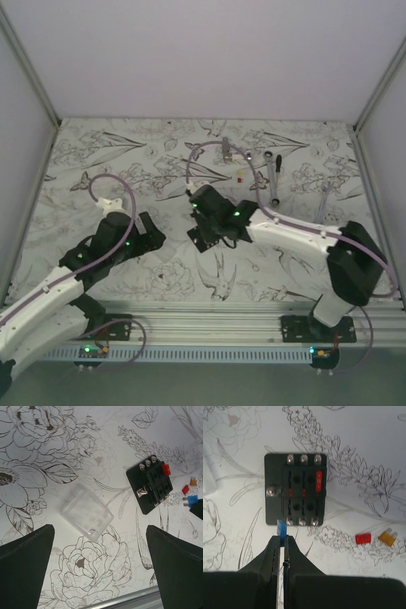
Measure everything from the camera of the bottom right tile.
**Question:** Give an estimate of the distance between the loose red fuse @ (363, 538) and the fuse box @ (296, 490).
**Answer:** The Euclidean distance from the loose red fuse @ (363, 538) to the fuse box @ (296, 490) measures 10.6 cm.

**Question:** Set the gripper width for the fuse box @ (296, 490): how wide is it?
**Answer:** The estimated width of the fuse box @ (296, 490) is 7.1 cm.

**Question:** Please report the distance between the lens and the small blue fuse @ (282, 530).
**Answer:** The depth of the small blue fuse @ (282, 530) is 13.8 cm.

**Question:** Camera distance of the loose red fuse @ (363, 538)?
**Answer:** The loose red fuse @ (363, 538) has a depth from the camera of 22.7 cm.

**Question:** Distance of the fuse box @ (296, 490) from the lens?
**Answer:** The fuse box @ (296, 490) lies at roughly 19.8 cm from the camera.

